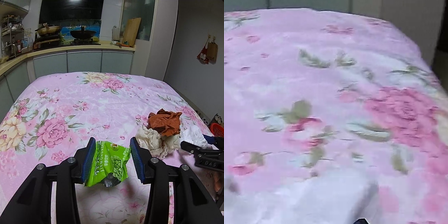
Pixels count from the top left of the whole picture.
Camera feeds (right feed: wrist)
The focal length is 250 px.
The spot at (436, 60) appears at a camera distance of 200 centimetres.
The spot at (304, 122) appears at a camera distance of 19 centimetres.
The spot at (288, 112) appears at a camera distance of 20 centimetres.
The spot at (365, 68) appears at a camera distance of 26 centimetres.
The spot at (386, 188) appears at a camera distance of 15 centimetres.
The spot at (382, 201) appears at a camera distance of 14 centimetres.
